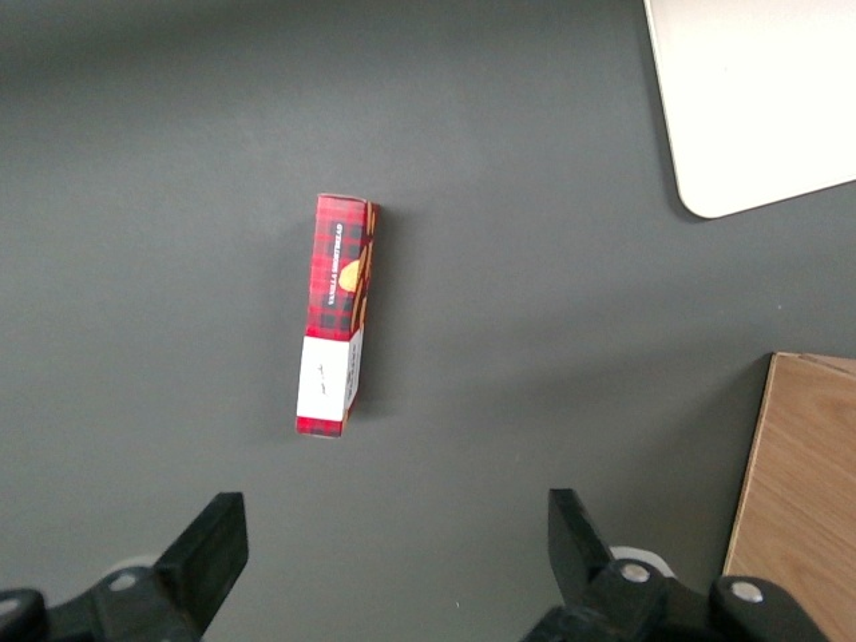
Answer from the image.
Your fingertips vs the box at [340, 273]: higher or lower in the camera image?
Lower

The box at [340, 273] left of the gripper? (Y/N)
Y

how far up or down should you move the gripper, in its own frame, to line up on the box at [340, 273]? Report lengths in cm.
Up: 5.1cm

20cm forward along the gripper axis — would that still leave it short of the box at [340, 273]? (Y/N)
Y

